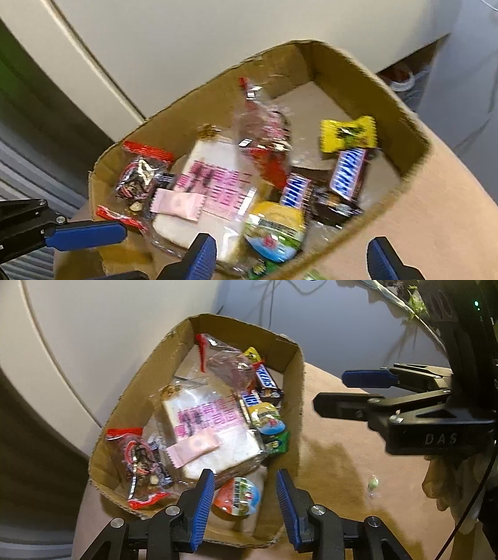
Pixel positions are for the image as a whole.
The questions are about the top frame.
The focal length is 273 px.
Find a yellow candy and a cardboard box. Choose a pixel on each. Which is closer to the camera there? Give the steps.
Yellow candy: pixel (347, 133), depth ≈ 23.0 cm
Cardboard box: pixel (372, 80), depth ≈ 20.6 cm
Depths: 20.6 < 23.0
Closer: cardboard box
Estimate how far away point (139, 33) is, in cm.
19.9
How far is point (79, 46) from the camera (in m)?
0.166
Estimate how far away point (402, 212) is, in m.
0.216
